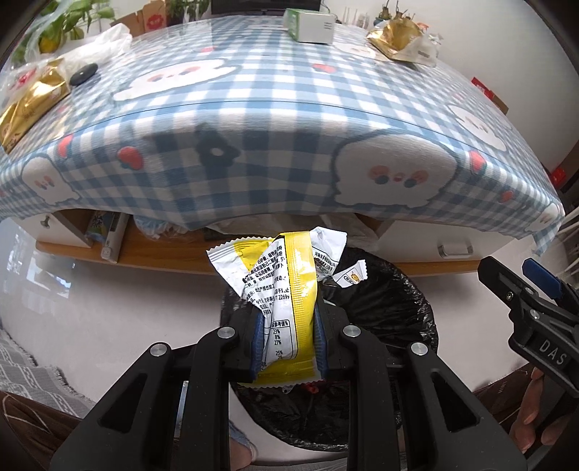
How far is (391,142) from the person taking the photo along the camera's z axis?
0.122 m

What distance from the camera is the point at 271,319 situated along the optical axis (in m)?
0.094

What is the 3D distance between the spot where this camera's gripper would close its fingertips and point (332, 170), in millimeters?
88

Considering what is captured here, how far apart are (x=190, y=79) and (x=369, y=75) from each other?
0.164 m

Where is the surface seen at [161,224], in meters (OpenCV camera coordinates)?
(-0.220, -0.024, 0.347)

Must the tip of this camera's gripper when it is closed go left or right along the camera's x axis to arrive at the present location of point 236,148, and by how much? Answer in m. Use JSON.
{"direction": "left", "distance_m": 0.031}

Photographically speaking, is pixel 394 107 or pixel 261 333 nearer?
pixel 261 333

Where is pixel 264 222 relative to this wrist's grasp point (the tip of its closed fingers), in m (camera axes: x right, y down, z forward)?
(-0.034, -0.058, 0.205)

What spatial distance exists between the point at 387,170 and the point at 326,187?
4.8cm

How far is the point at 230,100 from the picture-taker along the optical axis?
0.381 ft

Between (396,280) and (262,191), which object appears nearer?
(262,191)

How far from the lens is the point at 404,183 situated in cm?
15.1

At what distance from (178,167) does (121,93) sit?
0.378 ft

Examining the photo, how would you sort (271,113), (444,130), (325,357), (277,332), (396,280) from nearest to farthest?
(325,357)
(277,332)
(271,113)
(444,130)
(396,280)

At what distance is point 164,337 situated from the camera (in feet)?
1.487

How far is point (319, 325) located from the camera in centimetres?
8.2

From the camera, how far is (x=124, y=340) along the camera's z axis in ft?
1.409

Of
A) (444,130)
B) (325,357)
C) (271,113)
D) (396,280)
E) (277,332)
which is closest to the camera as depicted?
(325,357)

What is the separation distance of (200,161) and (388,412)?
0.158m

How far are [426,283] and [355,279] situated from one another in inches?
23.12

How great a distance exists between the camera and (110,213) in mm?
359

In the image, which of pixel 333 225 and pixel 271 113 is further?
pixel 333 225

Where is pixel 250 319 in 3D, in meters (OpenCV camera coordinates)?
(-0.015, 0.034, 0.087)

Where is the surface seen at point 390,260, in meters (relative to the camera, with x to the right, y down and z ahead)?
(0.194, 0.042, 0.387)

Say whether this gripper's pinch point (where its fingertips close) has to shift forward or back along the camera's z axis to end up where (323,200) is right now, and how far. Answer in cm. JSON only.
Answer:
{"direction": "forward", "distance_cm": 4.7}

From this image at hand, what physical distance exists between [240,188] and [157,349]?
0.417ft

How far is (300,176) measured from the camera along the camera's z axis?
152 mm
